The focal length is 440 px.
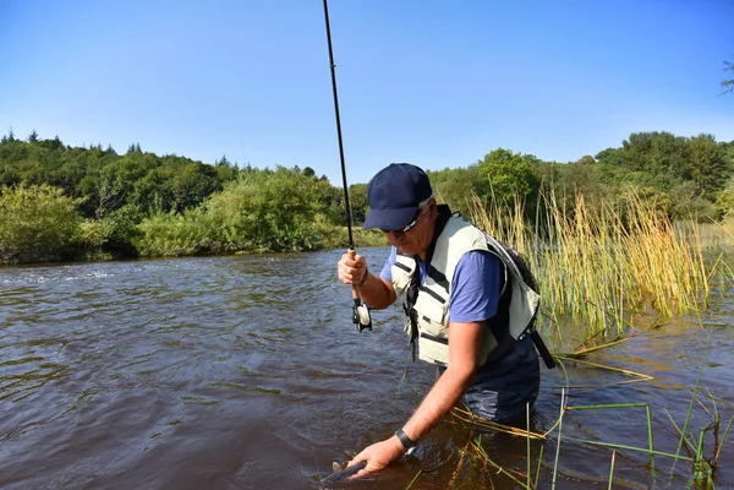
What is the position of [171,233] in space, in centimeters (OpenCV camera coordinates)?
(-1191, -71, 2691)

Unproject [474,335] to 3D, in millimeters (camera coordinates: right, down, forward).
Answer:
(555, 466, 2283)

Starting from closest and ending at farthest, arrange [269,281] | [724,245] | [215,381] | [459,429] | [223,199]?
[459,429], [215,381], [269,281], [724,245], [223,199]

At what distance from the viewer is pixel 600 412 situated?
3512mm

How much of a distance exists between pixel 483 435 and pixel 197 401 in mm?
2635

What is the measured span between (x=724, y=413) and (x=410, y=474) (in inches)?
100

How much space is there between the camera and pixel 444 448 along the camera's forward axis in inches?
118

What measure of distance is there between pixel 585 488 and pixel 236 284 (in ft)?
37.7

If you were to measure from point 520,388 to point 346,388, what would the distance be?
1.96m

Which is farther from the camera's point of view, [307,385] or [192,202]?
[192,202]

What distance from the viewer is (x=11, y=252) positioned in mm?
22562

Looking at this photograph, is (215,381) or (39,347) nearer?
(215,381)

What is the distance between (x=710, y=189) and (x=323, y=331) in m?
73.5

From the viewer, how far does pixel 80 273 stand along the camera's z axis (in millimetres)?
16500

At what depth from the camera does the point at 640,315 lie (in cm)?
679

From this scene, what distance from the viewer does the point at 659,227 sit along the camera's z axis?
741 cm

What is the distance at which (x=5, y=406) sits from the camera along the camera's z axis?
4109mm

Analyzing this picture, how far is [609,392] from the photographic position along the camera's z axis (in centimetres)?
390

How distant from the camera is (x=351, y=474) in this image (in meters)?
2.54

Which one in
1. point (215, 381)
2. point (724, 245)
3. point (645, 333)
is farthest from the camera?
point (724, 245)

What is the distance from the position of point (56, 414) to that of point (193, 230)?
25.1 m

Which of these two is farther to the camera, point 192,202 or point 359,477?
point 192,202

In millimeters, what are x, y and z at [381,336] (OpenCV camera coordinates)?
(211, 1368, 6613)
